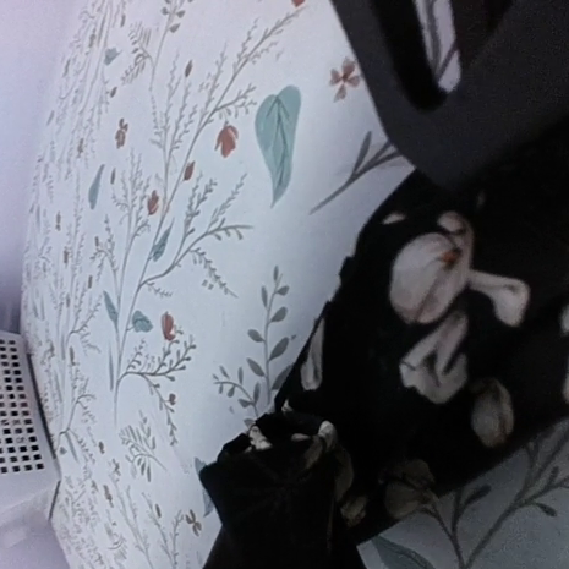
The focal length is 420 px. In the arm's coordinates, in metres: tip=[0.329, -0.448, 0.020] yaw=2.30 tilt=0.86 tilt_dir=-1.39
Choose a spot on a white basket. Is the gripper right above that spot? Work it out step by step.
White basket: pixel (1, 446)
Going straight down, the gripper lands at: (327, 476)
Error right in the image ≈ -0.369 m
Error up in the image ≈ -0.116 m (measured parallel to the ground, though from here the point appears above the landing spot)
Image right, in the arm's axes = (cos(yaw), sin(yaw)) = (cos(2.30), sin(2.30)) = (-0.666, 0.746)
Image up, in the arm's axes = (-sin(yaw), cos(yaw)) = (-0.746, -0.666)
Move = error right × image right + error up × image up = -0.369 × (-0.666, 0.746) + (-0.116) × (-0.746, -0.666) = (0.332, -0.198) m
Goal = tip + move = (0.329, -0.448) + (0.332, -0.198) = (0.661, -0.646) m
Length of the move = √(0.332² + (-0.198)²) = 0.387 m
Lined up (within 0.02 m)? 0.387 ≥ 0.02, so no
